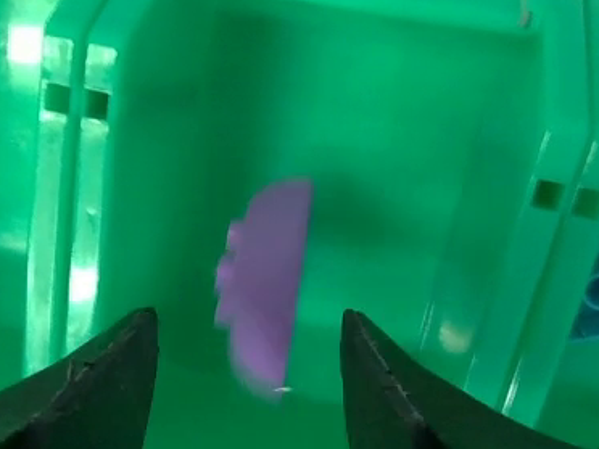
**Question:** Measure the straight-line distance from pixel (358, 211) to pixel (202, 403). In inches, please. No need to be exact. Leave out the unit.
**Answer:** 4

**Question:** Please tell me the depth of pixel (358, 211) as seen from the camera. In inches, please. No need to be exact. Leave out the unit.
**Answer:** 9

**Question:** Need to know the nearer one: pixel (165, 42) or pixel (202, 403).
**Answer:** pixel (165, 42)

